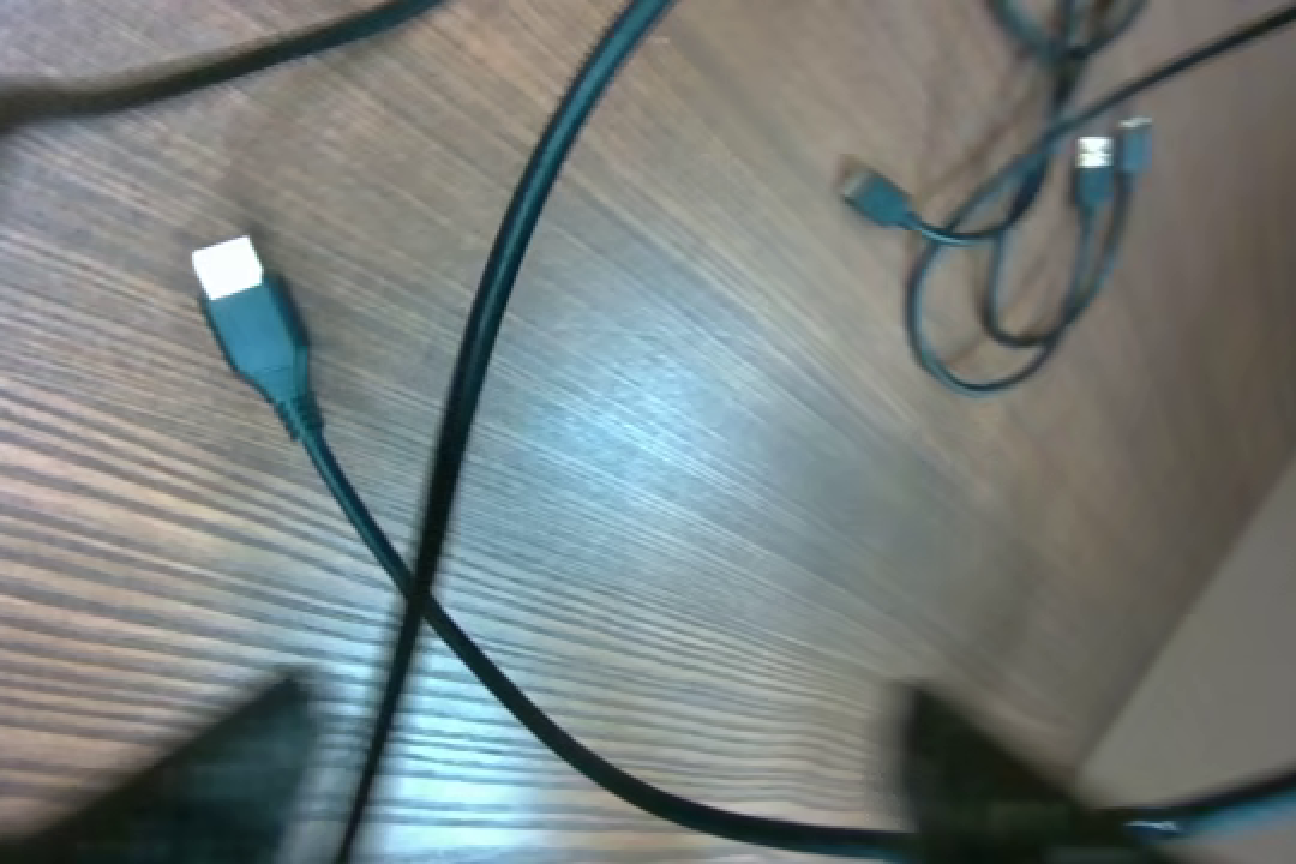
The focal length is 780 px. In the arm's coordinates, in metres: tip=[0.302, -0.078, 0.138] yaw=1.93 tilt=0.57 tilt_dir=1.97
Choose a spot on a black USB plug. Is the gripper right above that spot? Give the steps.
Black USB plug: at (248, 308)
Spot straight below the gripper: (310, 352)
Offset right in the image ≈ -0.015 m
Offset up in the image ≈ 0.017 m
Image right, in the arm's axes = (cos(yaw), sin(yaw)) = (cos(1.93), sin(1.93)) = (-0.352, 0.936)
Image up, in the arm's axes = (-sin(yaw), cos(yaw)) = (-0.936, -0.352)
Move = offset right * image right + offset up * image up = -0.015 * (-0.352, 0.936) + 0.017 * (-0.936, -0.352) = (-0.011, -0.020) m
Target = tip + move = (0.302, -0.078) + (-0.011, -0.020) = (0.291, -0.098) m
Distance to move = sqrt((-0.011)^2 + (-0.020)^2) = 0.023 m
Lined up (within 0.02 m)? 0.023 >= 0.02, so no
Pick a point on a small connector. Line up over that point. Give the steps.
Small connector: at (879, 200)
Spot straight below the gripper: (310, 352)
Offset right in the image ≈ 0.223 m
Offset up in the image ≈ 0.025 m
Image right, in the arm's axes = (cos(yaw), sin(yaw)) = (cos(1.93), sin(1.93)) = (-0.352, 0.936)
Image up, in the arm's axes = (-sin(yaw), cos(yaw)) = (-0.936, -0.352)
Move = offset right * image right + offset up * image up = 0.223 * (-0.352, 0.936) + 0.025 * (-0.936, -0.352) = (-0.102, 0.200) m
Target = tip + move = (0.302, -0.078) + (-0.102, 0.200) = (0.200, 0.122) m
Distance to move = sqrt((-0.102)^2 + 0.200^2) = 0.225 m
Already lined up (within 0.02 m)? 0.225 >= 0.02, so no
